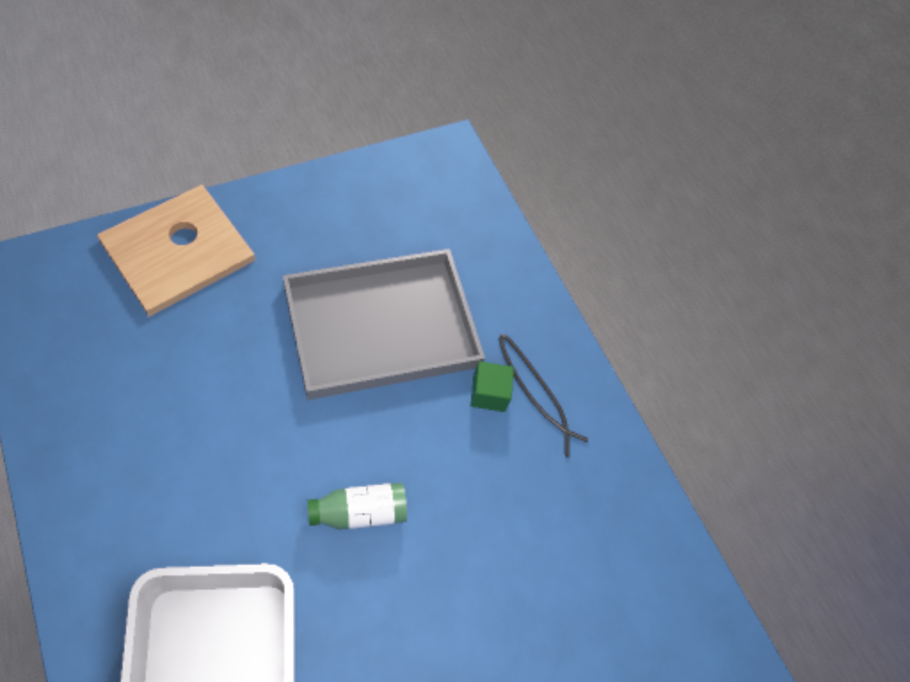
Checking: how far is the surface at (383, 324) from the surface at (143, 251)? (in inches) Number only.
14

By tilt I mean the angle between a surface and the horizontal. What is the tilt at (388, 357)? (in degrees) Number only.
0

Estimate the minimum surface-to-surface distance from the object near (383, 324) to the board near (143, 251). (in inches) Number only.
2

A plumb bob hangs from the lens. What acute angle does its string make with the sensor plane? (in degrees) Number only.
61

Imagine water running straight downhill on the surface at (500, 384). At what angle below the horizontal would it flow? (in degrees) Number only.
0

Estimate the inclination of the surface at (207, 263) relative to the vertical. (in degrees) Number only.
90

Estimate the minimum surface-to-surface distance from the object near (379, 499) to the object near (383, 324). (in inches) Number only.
5

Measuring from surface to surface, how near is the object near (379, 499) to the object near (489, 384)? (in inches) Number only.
6

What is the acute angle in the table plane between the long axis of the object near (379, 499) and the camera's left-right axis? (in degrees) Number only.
10

